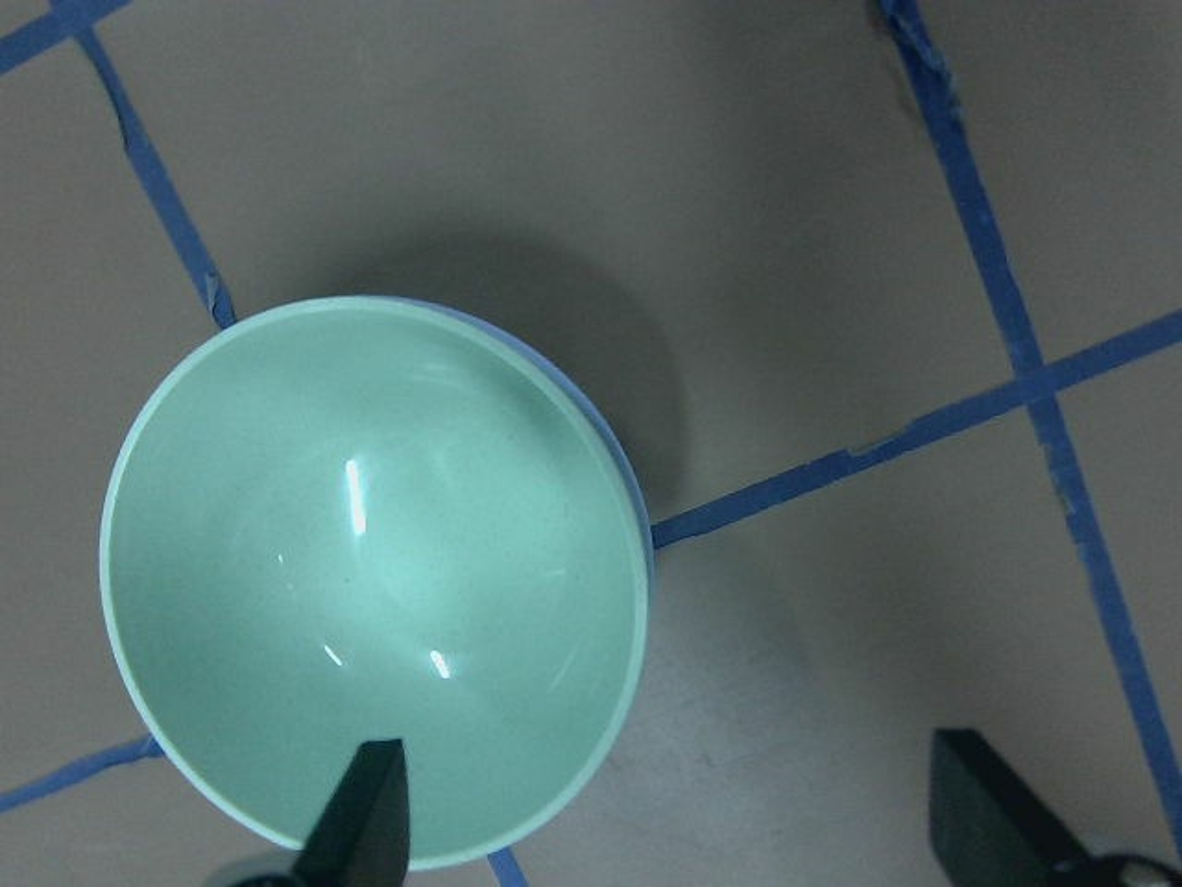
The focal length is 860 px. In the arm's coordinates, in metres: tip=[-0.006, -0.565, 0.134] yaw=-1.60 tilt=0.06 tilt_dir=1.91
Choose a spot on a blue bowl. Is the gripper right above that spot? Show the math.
Blue bowl: at (632, 499)
Going straight down, the gripper lands at: (658, 556)
Offset right in the picture ≈ -0.007 m
Offset up in the picture ≈ 0.035 m
Picture right, in the arm's axes = (cos(yaw), sin(yaw)) = (cos(-1.60), sin(-1.60)) = (-0.029, -1.000)
Picture up, in the arm's axes = (-sin(yaw), cos(yaw)) = (1.000, -0.029)
Move = offset right * picture right + offset up * picture up = -0.007 * (-0.029, -1.000) + 0.035 * (1.000, -0.029) = (0.035, 0.006) m
Target = tip + move = (-0.006, -0.565) + (0.035, 0.006) = (0.029, -0.559) m
Length of the move = sqrt(0.035^2 + 0.006^2) = 0.036 m
Lined up (within 0.02 m)? 0.036 >= 0.02, so no
